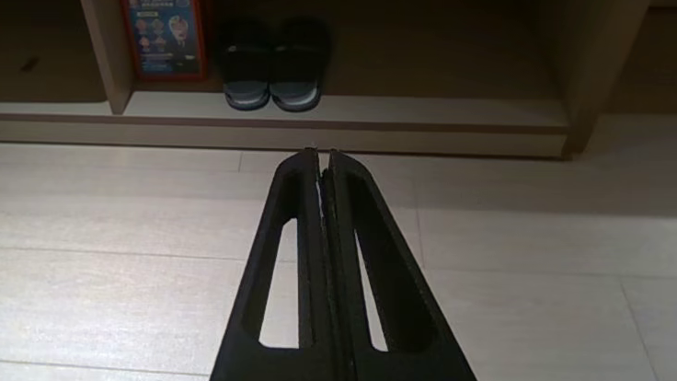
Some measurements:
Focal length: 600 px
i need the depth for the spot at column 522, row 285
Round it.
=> 0.92 metres or so.
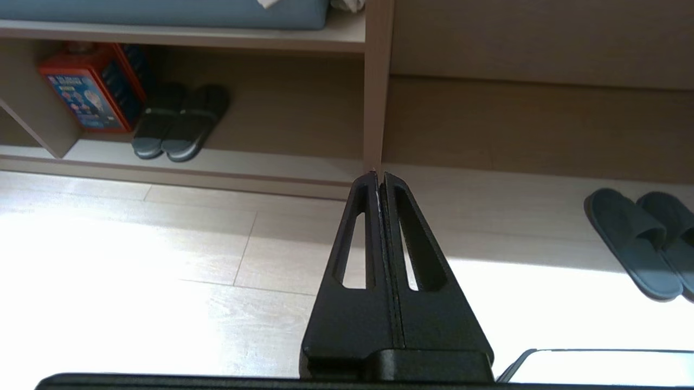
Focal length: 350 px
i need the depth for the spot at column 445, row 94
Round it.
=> 1.11 metres or so.
